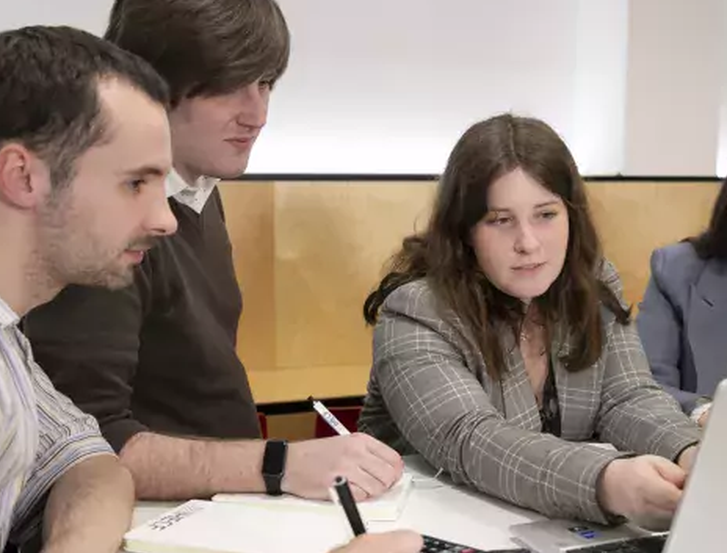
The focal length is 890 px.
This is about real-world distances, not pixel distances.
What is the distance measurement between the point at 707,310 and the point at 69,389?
1.38 m

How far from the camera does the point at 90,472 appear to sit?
108 cm

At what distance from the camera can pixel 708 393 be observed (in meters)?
1.88

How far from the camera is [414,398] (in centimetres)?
135

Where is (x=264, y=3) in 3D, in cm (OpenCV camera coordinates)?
(-16, -44, 143)

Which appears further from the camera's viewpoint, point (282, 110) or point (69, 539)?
point (282, 110)

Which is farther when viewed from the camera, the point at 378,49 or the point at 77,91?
the point at 378,49

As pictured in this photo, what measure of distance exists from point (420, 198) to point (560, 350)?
5.61 ft

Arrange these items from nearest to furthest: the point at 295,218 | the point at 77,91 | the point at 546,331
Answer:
the point at 77,91 < the point at 546,331 < the point at 295,218

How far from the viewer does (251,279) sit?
3.03 meters

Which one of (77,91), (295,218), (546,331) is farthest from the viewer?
(295,218)

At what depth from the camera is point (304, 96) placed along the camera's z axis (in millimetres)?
3332

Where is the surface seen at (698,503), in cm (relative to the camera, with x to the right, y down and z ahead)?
(30, 20, 78)

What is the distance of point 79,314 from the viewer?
3.95 ft

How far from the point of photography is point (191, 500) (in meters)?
1.15

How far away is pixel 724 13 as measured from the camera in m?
3.71

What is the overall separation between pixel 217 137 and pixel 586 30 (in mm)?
2558

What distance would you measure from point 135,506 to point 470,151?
79 cm

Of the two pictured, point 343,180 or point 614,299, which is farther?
point 343,180

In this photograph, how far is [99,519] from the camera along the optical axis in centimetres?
99

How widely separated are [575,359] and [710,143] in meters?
2.38

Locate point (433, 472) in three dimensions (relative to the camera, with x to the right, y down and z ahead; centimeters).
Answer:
(11, 30, 134)

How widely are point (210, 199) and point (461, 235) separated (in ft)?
1.88
